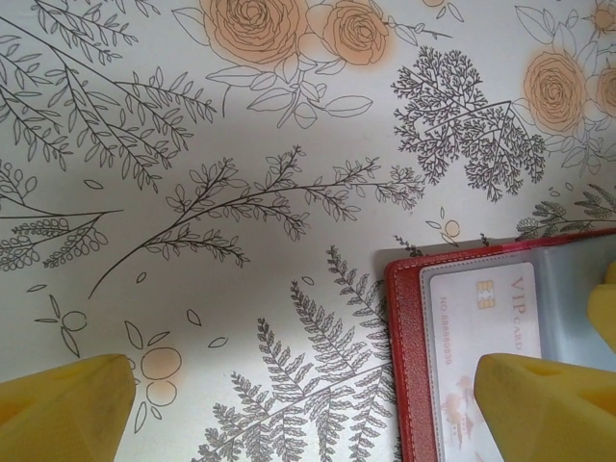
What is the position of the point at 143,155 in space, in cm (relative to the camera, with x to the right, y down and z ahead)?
(-5.7, -2.6, 12.6)

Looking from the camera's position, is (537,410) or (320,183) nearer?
(537,410)

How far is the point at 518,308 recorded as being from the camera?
162mm

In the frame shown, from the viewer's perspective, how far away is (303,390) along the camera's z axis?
14.1 cm

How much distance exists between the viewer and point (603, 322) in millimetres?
141

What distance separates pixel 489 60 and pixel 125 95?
15.4cm

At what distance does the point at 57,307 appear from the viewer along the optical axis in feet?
0.386

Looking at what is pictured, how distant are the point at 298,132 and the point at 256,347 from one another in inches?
3.21

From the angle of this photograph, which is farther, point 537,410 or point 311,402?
point 311,402

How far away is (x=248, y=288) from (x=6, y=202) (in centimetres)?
8.0

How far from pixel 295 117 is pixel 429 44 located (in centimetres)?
7.1

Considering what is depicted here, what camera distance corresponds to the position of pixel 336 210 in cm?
14.6

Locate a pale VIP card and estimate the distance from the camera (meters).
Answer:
[481, 317], 0.155 meters

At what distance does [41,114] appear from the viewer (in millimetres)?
117

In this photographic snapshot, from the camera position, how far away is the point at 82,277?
0.120 meters

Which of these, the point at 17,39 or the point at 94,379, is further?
the point at 17,39

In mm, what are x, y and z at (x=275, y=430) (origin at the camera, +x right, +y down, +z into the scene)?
(-13, 73, 137)

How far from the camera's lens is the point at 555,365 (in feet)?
0.270
